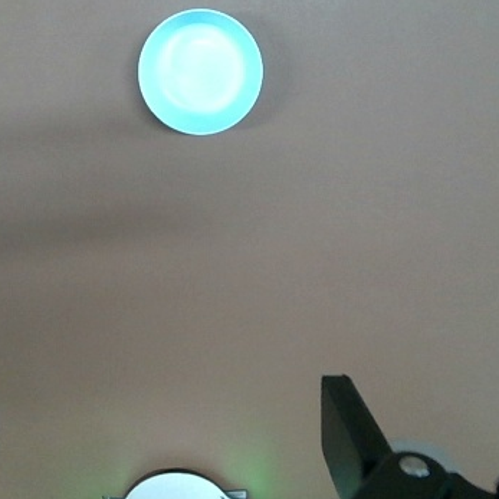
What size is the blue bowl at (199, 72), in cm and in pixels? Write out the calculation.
Physical span ≈ 12.4 cm
Edge pixels: (200, 9), (200, 134)
Span in the image = 134 − 9 = 125 px
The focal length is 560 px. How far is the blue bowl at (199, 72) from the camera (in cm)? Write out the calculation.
Depth = focal length × physical span ÷ span in the image = 560 × 12.4 ÷ 125 = 55.6 cm
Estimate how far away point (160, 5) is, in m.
0.568
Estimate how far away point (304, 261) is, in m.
0.640
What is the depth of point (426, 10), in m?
0.566
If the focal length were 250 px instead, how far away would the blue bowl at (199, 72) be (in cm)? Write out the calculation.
Depth = focal length × physical span ÷ span in the image = 250 × 12.4 ÷ 125 = 24.8 cm
